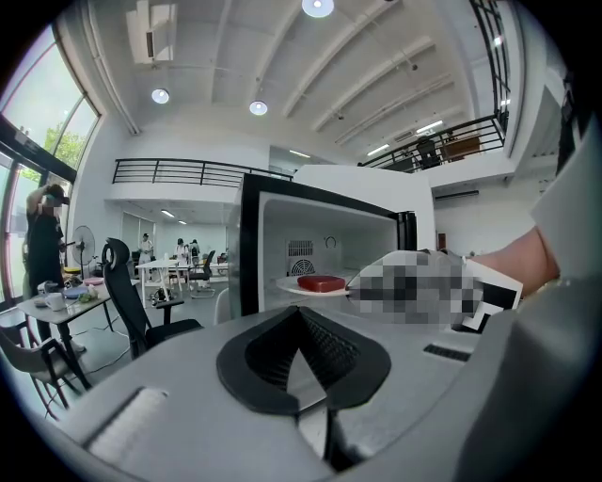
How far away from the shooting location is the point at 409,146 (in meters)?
2.915

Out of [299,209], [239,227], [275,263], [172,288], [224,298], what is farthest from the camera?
[172,288]

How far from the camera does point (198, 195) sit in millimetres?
3355

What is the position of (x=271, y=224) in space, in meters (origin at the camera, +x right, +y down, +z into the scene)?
(-0.078, -0.038, 0.373)

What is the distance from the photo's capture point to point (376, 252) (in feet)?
1.314

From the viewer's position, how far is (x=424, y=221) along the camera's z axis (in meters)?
1.621

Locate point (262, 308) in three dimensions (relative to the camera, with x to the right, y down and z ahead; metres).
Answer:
(-0.049, 0.090, 0.168)

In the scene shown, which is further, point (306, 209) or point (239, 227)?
point (306, 209)

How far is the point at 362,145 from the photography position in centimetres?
553.0

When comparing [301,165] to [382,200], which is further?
[301,165]

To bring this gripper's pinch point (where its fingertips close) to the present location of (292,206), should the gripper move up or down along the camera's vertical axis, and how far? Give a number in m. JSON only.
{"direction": "up", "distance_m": 0.103}

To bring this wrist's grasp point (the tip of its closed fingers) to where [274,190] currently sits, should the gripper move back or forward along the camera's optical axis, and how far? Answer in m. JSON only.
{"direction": "forward", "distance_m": 0.070}

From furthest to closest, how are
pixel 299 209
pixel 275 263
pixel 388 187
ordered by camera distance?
1. pixel 388 187
2. pixel 275 263
3. pixel 299 209

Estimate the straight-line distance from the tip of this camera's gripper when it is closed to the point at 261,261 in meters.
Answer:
0.085

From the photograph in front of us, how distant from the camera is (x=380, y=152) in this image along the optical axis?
528.3 centimetres

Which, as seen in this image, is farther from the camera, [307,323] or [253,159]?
[253,159]

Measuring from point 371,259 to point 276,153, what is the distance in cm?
562.9

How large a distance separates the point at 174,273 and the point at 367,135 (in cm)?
847.3

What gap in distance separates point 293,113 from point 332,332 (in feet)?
20.477

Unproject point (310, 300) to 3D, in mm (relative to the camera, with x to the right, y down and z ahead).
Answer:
(17, 106, 230)

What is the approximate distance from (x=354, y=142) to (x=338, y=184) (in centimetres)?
422.8

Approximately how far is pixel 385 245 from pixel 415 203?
2041mm

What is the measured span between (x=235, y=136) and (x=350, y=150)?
5039 millimetres

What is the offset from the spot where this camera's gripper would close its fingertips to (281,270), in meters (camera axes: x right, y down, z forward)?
(-0.062, 0.038, 0.287)

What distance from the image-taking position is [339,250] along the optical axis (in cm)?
51.6

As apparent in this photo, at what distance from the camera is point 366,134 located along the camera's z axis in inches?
189.81

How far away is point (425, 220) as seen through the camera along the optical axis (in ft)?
5.284
